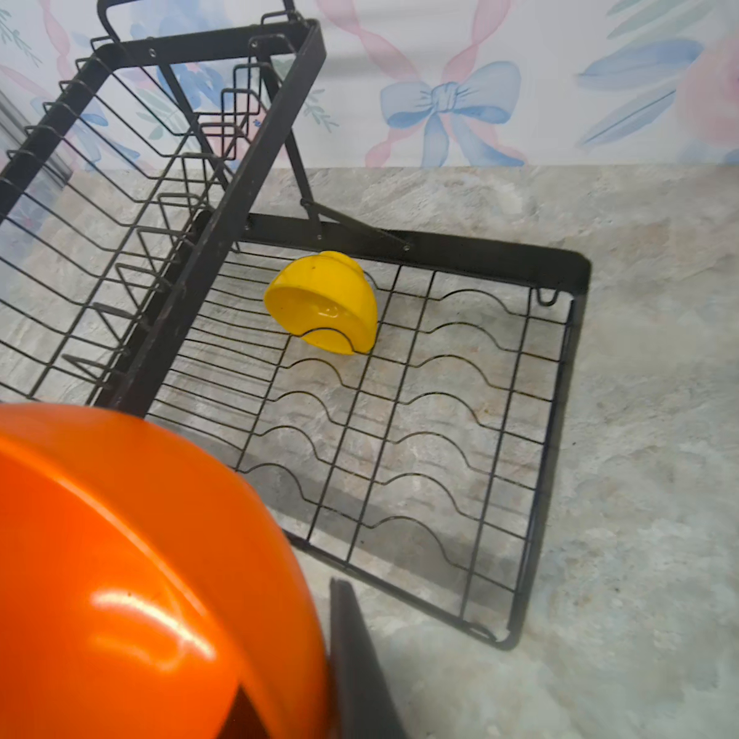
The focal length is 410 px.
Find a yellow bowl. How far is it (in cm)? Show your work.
Pixel: (323, 278)
Edge pixels: (280, 272), (376, 327)
Span in the image = √((376 − 280)² + (327 − 272)²) = 111 px
True span ≈ 9.4 cm
Distance = focal length × true span / span in the image = 410 × 9.4 / 111 = 34.7 cm
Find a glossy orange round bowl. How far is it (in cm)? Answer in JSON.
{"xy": [84, 591], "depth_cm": 11.9}
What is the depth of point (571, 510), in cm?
32.6
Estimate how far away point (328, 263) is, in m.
0.354
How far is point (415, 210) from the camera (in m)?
0.487
